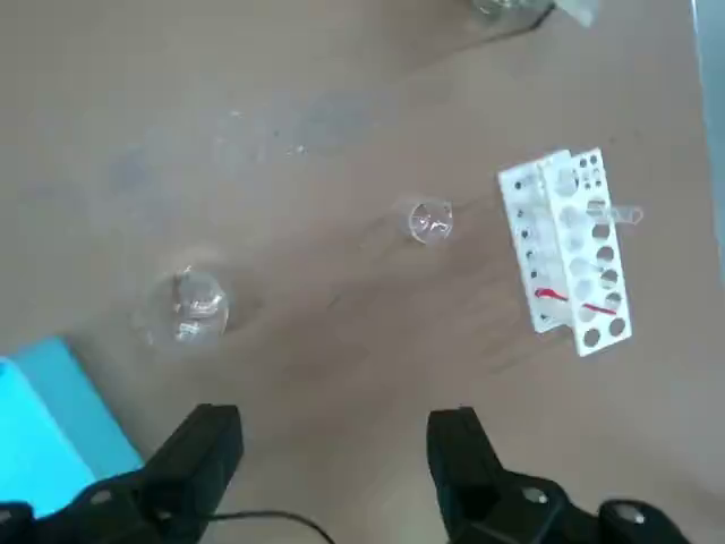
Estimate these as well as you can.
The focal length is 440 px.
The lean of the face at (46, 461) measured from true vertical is 90°.
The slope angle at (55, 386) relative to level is 85°.
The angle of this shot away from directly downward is 16°.
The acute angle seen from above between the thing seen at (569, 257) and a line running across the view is 72°.
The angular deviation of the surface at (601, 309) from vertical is 85°.
